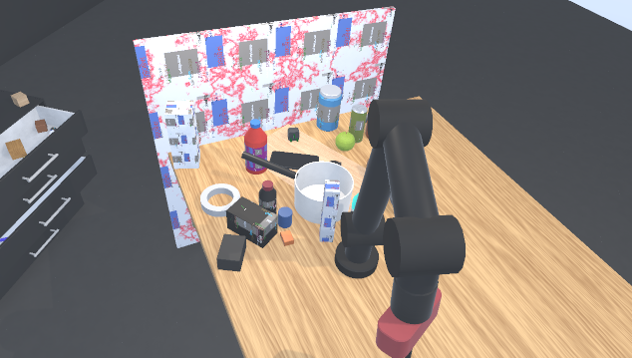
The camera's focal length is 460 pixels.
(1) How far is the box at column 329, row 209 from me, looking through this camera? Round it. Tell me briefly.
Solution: Depth: 1.2 metres.
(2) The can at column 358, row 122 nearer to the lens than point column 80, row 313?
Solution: yes
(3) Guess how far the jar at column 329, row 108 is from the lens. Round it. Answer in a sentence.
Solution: The depth is 1.6 metres.
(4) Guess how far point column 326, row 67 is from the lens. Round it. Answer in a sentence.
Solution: Point column 326, row 67 sits about 1.9 metres away.
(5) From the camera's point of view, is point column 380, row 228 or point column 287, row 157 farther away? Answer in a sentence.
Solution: The farther one is point column 287, row 157.
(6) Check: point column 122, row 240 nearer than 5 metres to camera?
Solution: yes
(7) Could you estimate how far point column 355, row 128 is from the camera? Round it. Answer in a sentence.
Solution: I'd say 1.6 metres.
